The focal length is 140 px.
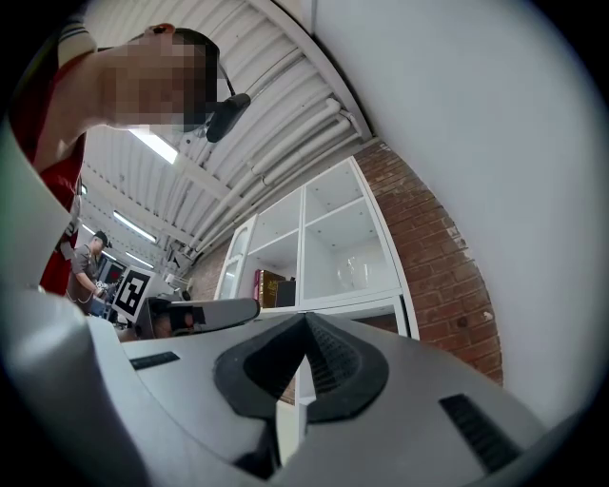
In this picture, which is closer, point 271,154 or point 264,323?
point 264,323

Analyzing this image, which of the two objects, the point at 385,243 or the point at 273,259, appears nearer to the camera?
the point at 385,243

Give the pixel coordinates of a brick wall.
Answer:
[442, 257]

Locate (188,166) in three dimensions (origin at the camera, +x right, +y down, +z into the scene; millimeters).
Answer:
(-1486, -953, 1409)

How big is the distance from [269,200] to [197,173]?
1.069 m

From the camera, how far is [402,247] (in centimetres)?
57.4

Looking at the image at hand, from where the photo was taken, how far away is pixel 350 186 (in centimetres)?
73.4

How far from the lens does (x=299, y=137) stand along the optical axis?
104.3cm

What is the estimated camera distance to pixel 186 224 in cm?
241.3

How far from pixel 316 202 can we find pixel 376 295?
0.597 metres

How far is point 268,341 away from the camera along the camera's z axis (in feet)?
0.218

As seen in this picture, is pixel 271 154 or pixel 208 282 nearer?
pixel 271 154

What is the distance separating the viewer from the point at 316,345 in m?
0.087

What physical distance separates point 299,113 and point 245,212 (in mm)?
1319

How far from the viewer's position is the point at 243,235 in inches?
38.07

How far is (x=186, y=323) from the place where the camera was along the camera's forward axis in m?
0.119

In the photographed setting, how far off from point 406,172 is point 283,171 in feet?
3.428

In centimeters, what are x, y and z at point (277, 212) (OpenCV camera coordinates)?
(-18.6, -19.2, 92.5)
